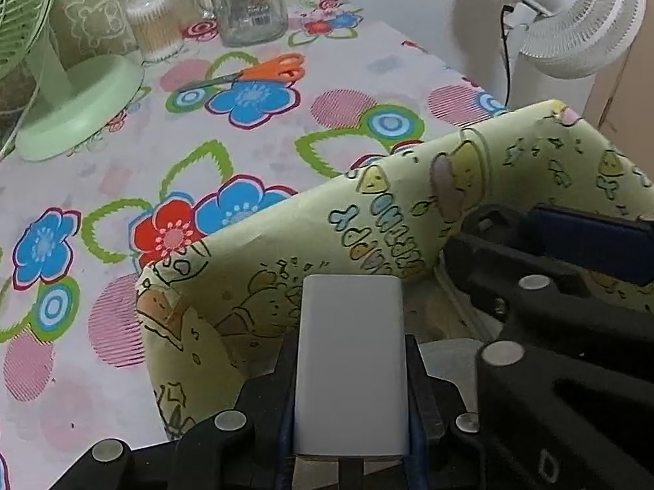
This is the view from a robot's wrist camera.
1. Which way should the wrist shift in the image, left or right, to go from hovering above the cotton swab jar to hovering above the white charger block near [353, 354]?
Right
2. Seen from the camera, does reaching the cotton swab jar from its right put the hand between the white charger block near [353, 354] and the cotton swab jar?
Yes
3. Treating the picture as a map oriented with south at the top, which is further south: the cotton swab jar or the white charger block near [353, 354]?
The cotton swab jar
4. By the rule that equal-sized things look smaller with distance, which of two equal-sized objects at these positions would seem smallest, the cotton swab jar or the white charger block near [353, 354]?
The cotton swab jar
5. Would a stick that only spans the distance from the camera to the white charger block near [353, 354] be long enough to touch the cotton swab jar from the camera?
No
